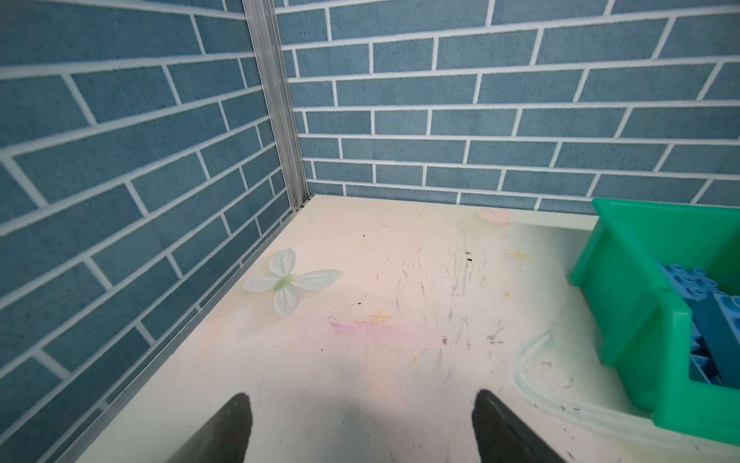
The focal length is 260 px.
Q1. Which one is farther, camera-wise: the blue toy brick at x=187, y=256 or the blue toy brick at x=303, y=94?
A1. blue toy brick at x=303, y=94

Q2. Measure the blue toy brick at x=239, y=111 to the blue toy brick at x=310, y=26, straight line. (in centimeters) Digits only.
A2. 16.2

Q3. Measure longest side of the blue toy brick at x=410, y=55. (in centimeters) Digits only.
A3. 8.4

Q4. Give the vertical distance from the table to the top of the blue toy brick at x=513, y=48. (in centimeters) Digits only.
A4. 20.5

